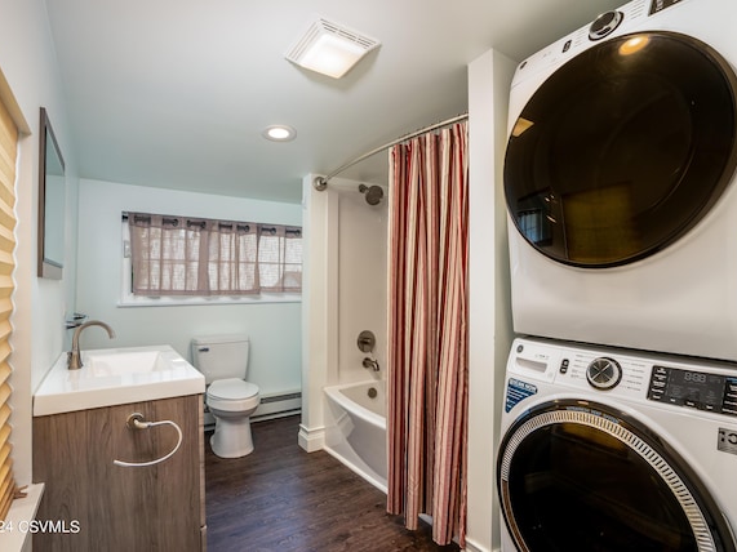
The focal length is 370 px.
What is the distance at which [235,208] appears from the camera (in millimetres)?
3587

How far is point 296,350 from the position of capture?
3839 mm

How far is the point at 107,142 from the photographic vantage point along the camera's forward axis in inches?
89.8

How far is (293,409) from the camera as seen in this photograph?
3.75 meters

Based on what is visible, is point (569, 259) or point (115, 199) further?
point (115, 199)

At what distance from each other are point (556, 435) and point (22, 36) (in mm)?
1763

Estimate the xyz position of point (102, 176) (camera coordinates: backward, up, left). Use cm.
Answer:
(-296, 77, 205)

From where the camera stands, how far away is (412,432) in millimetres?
1715

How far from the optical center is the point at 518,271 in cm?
123

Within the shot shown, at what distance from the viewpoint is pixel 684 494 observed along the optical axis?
784 mm

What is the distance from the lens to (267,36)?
1.32 meters

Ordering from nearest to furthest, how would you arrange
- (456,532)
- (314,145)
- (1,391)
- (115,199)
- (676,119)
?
(676,119), (1,391), (456,532), (314,145), (115,199)

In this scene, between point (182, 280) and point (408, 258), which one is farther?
point (182, 280)

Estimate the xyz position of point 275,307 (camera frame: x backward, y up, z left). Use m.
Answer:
(-3.74, -0.31, 0.92)

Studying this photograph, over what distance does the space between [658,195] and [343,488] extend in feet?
7.29

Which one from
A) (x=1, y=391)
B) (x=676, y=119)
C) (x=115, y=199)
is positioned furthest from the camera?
(x=115, y=199)

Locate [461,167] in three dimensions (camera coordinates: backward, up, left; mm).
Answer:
(-1575, 463, -396)

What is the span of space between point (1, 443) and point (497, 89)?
73.6 inches

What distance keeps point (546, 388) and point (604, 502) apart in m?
0.30

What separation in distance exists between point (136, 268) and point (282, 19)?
2624 mm

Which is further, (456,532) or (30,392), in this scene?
(456,532)

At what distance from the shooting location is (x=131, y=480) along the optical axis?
134cm

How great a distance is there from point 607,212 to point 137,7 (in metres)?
1.53
